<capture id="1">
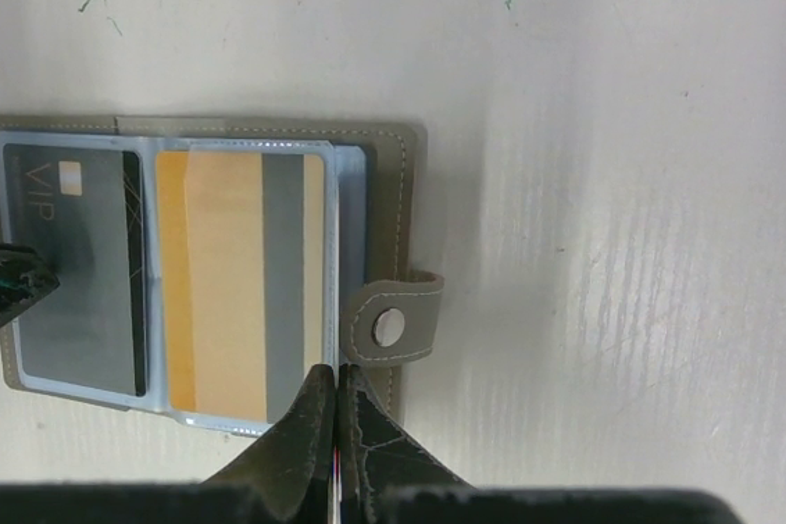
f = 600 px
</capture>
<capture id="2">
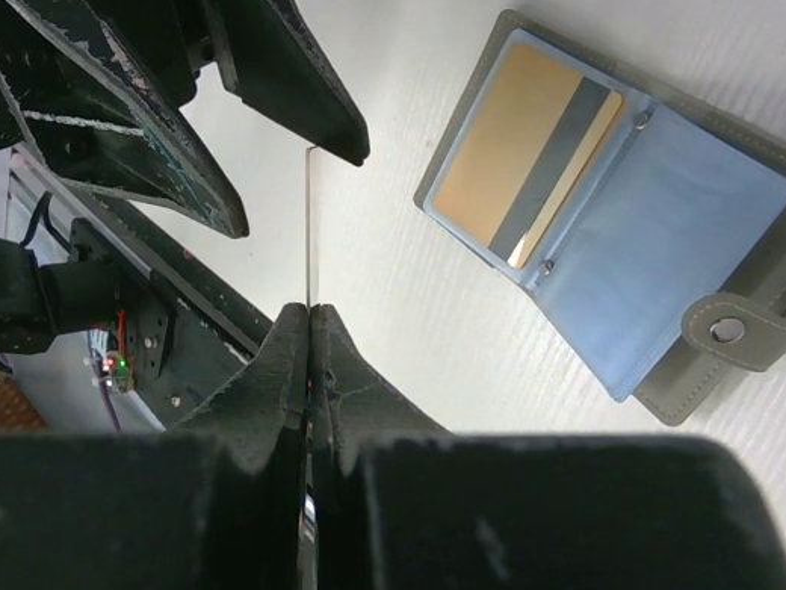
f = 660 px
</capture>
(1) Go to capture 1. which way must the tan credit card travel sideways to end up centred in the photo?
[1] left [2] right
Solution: 2
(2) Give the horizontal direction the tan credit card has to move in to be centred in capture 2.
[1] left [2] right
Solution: 1
